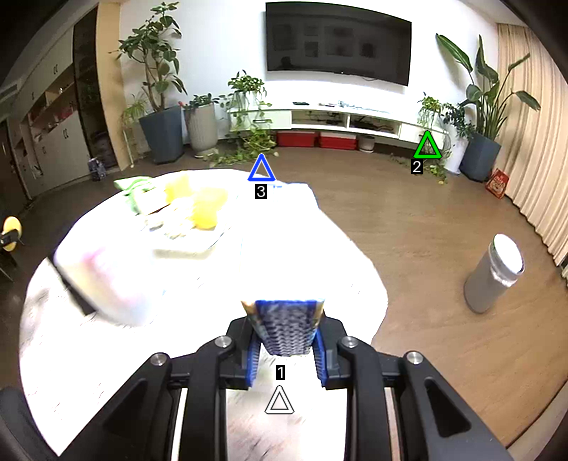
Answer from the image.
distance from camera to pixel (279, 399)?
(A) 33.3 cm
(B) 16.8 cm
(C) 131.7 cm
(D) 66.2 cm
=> B
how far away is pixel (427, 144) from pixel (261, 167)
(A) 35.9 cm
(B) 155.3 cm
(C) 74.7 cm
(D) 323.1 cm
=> B
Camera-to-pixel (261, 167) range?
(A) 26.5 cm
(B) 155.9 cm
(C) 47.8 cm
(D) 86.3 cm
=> B
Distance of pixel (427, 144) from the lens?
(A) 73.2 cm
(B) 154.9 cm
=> B
